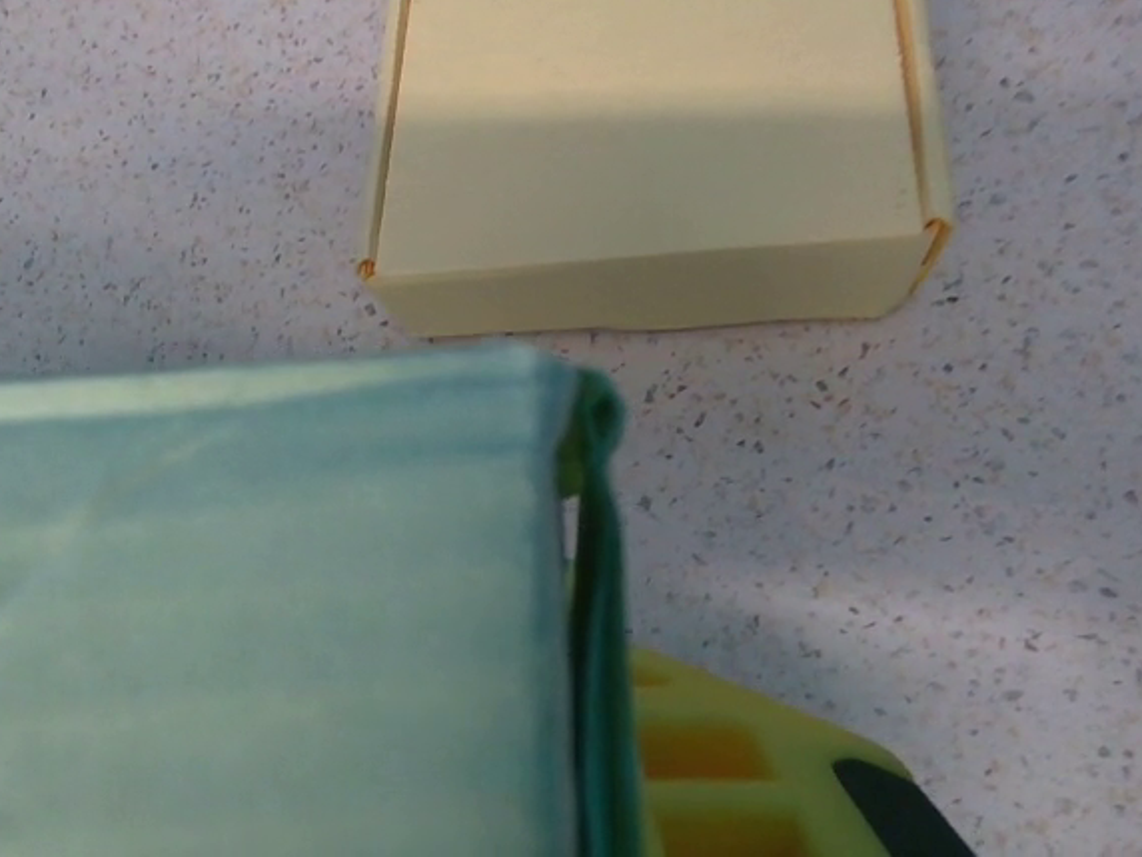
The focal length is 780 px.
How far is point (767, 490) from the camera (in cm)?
21.2
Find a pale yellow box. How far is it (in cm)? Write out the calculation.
Location: (679, 136)
Edges: (374, 176), (939, 106)
Size in the image = sqrt((939 - 374)^2 + (176 - 106)^2) = 569 px
True size ≈ 15.0 cm
Depth = focal length * true size / size in the image = 780 * 15.0 / 569 = 20.6 cm
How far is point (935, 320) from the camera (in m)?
0.216
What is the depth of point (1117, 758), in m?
0.176
